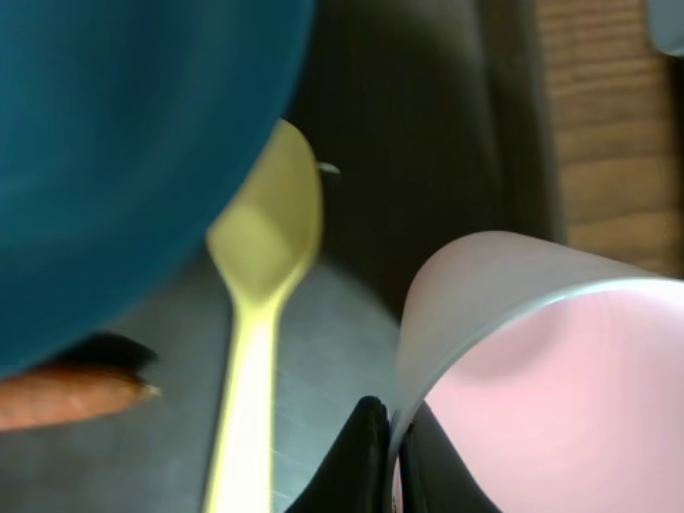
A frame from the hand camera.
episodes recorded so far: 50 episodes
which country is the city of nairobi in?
nairobi is in kenya.
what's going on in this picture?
a dark gripper is at the rim of a pale pink cup, with a yellow spoon, a carrot and a big blue round object nearby on a grey surface.
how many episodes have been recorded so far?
50 episodes
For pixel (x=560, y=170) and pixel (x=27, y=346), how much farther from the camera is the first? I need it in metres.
About 0.078 meters further away.
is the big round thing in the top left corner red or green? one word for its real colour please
blue
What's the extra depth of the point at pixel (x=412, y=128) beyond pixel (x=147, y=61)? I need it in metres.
The point at pixel (x=412, y=128) sits 0.022 meters further back.
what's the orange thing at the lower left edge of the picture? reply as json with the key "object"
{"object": "carrot"}
